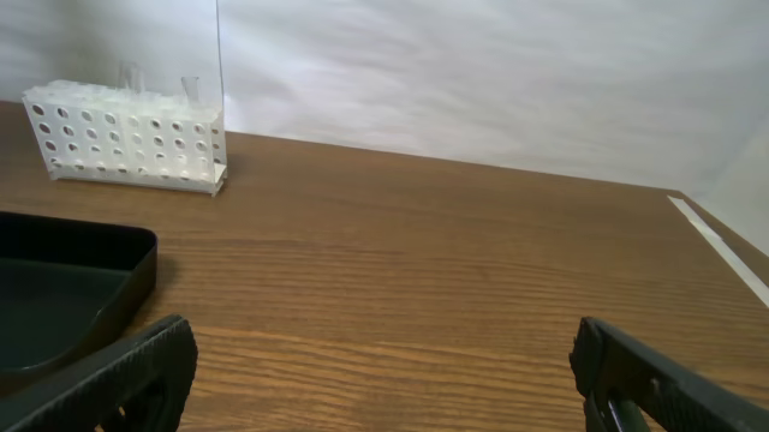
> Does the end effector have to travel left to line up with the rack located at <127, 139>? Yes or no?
Yes
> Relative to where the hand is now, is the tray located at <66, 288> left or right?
Left
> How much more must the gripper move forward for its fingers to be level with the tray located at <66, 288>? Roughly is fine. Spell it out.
One hundred thirty-nine millimetres
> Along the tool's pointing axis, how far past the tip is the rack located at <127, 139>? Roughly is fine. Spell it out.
Three hundred six millimetres
